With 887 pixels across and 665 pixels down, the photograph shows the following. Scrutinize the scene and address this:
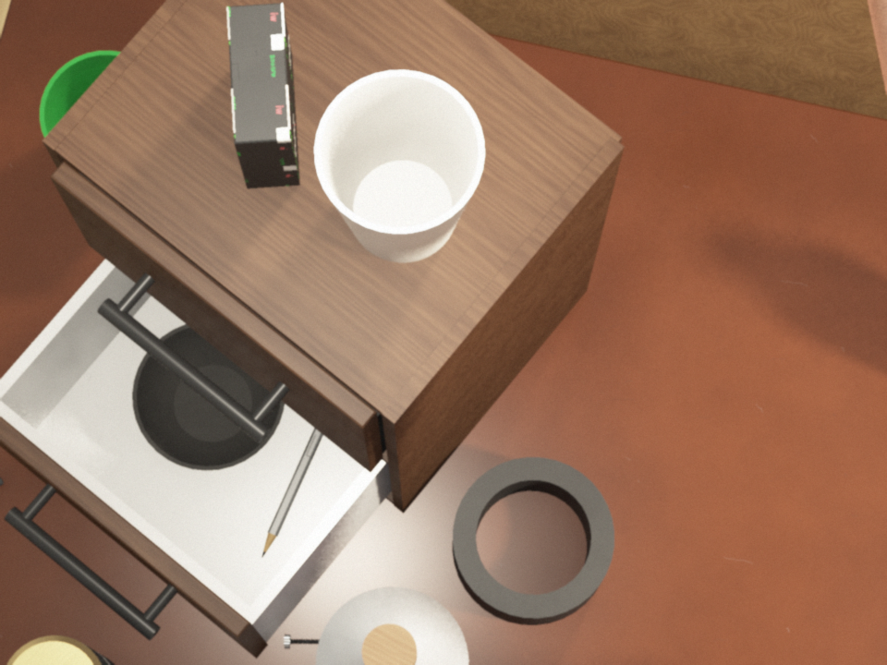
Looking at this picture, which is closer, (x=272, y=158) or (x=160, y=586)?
(x=272, y=158)

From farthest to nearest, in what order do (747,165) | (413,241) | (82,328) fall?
1. (747,165)
2. (82,328)
3. (413,241)

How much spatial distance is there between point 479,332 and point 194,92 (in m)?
0.208

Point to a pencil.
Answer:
(293, 489)

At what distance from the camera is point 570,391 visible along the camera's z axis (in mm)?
1643

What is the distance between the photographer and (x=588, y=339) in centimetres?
165.1

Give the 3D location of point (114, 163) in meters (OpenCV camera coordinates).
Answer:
(-0.182, -0.094, 1.322)

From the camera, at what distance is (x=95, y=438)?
162.4 centimetres

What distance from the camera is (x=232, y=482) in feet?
5.306

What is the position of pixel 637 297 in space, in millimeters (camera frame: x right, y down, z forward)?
(135, -24, 1657)

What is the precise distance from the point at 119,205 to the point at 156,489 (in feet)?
1.030

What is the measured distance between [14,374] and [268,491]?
20.4 centimetres

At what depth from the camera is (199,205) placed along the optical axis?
4.319 feet

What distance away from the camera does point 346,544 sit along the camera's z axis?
1.608 metres

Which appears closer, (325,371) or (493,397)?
(325,371)

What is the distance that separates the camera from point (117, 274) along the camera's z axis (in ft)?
5.053

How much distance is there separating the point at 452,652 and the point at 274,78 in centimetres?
34.6

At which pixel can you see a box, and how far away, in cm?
(263, 95), 124.0 cm

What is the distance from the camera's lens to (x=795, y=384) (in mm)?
1644
